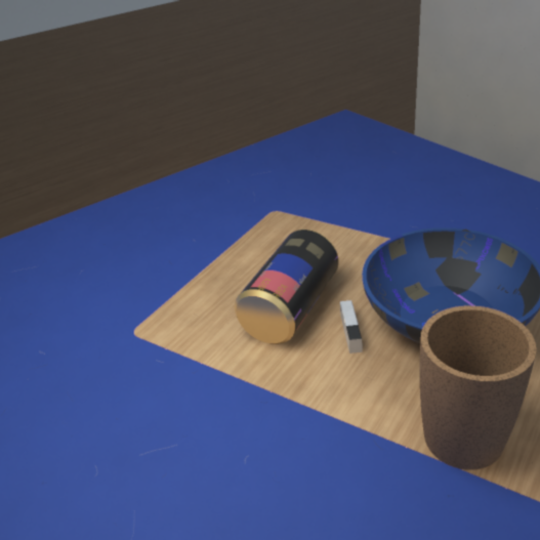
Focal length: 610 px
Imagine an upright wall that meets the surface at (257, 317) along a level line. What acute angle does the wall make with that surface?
Around 0°
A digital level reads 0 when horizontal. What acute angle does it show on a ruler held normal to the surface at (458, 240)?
Around 19°
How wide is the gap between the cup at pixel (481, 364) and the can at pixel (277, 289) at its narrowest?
Around 0.141 m
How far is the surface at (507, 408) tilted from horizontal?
Around 87°
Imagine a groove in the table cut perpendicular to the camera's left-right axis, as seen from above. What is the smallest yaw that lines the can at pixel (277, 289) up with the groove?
Around 31°
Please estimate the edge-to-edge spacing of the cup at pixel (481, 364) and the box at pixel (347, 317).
Around 0.094 m
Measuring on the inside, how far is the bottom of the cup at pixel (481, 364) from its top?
Around 0.102 m
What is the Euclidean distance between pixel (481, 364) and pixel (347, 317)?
Around 0.152 m
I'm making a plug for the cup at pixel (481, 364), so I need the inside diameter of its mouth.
Around 0.070 m
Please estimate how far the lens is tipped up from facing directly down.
Around 55°
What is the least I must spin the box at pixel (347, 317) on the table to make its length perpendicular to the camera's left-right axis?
Around 1°
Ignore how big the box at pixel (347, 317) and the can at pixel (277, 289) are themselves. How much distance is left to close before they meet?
Around 0.022 m
